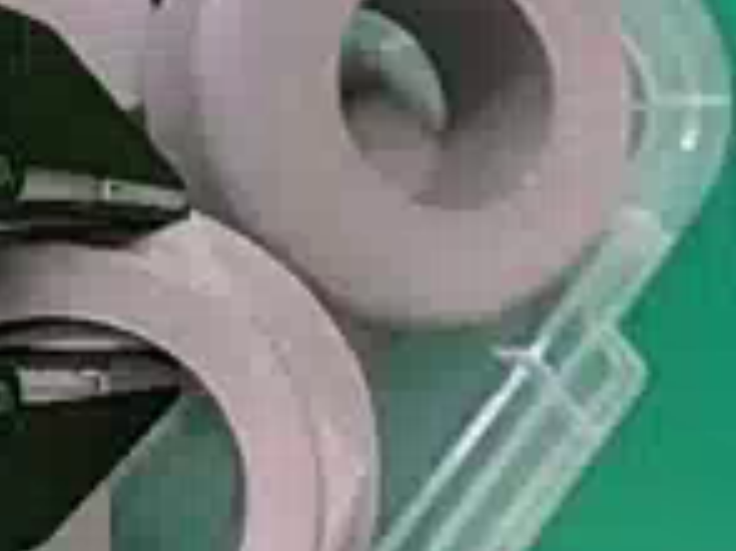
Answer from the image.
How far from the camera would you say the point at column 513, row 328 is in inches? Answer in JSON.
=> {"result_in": 9.6}
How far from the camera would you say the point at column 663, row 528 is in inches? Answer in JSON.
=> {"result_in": 16.7}
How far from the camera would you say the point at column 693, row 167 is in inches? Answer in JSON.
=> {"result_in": 9.8}
